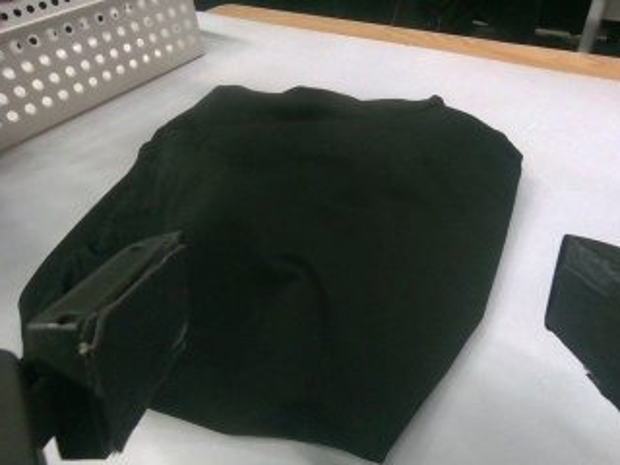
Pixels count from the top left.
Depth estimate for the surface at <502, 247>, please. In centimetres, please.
21.5 cm

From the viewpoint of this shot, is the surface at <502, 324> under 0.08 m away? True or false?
False

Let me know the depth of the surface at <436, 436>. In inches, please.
6.3 in

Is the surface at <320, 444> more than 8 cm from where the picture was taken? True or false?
True

